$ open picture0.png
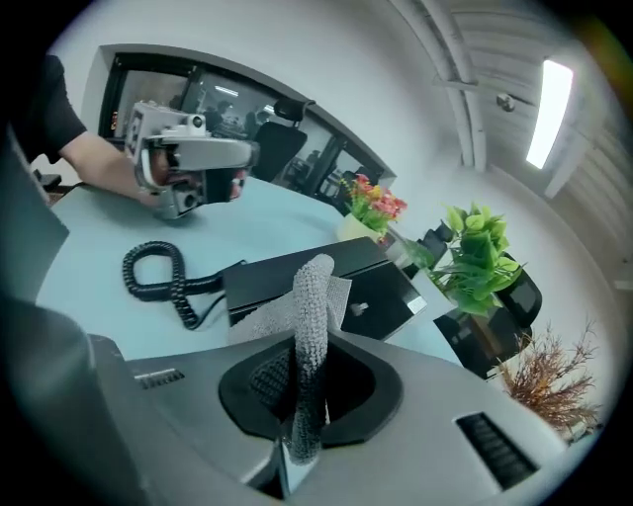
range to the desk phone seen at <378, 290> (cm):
16.4
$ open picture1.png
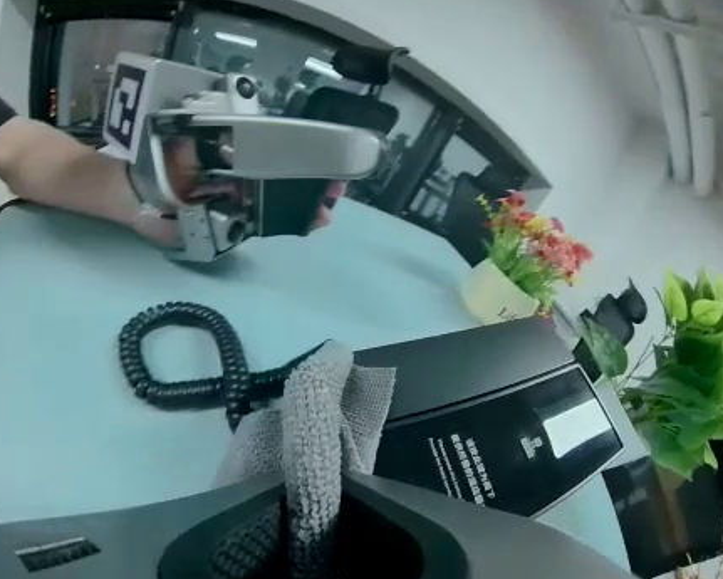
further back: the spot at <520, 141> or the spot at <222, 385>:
spot at <520, 141>
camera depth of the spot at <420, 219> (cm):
251.2
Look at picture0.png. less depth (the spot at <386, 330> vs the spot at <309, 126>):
spot at <386, 330>
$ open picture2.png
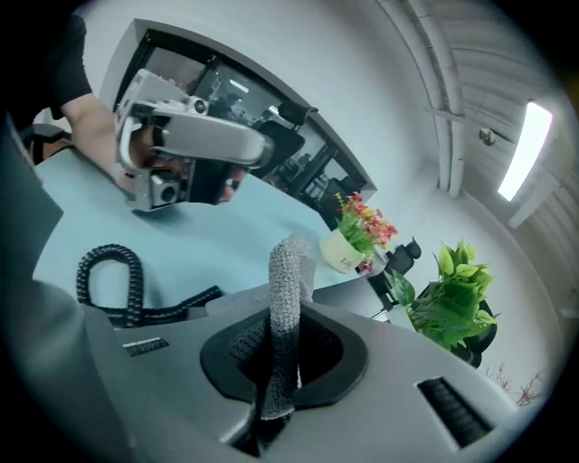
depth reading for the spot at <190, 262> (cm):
15.4
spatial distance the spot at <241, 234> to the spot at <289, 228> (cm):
17.7
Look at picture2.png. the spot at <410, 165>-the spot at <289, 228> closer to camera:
spot at <289, 228>
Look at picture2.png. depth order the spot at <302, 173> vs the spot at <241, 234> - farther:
spot at <302, 173>
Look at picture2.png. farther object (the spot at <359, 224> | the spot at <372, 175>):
spot at <372, 175>
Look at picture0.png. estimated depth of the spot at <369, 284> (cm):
16.7
